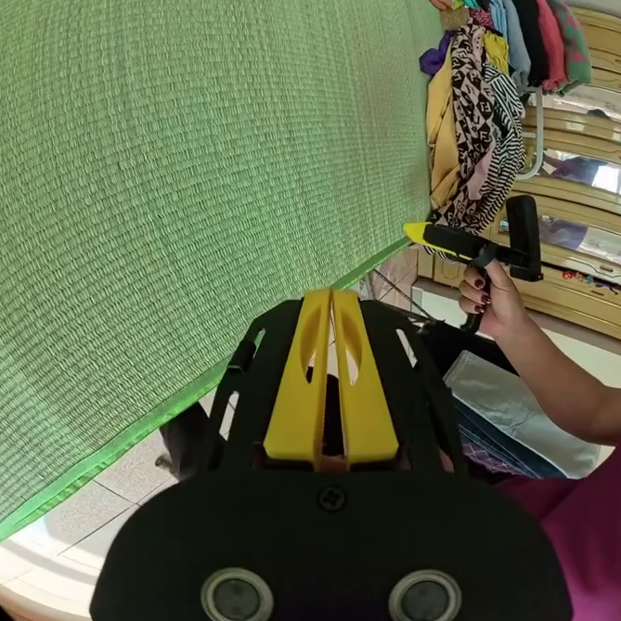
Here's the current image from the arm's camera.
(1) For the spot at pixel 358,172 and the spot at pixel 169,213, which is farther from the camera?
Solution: The spot at pixel 358,172.
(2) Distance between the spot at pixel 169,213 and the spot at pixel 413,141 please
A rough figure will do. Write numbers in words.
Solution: Three hundred seventy-seven millimetres.
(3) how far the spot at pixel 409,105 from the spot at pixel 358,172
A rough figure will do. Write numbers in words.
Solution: One hundred eighty-six millimetres.
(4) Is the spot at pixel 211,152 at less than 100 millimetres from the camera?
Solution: No.
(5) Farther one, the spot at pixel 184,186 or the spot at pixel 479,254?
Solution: The spot at pixel 479,254.
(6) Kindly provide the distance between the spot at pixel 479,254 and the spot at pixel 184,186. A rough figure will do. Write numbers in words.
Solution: Three hundred millimetres.
